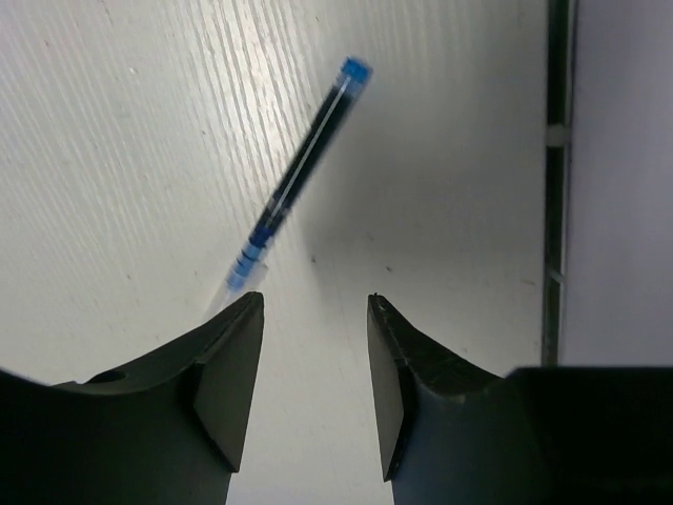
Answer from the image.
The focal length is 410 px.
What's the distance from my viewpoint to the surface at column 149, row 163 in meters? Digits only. 0.178
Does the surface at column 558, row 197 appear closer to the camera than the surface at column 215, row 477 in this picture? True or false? False.
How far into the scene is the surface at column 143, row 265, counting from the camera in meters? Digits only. 0.203
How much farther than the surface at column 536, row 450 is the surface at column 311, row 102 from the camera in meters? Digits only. 0.125
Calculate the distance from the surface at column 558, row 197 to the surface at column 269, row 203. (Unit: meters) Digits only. 0.121
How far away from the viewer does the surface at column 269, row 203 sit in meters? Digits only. 0.179
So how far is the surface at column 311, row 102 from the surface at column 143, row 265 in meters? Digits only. 0.114
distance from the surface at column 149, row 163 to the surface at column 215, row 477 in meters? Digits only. 0.135
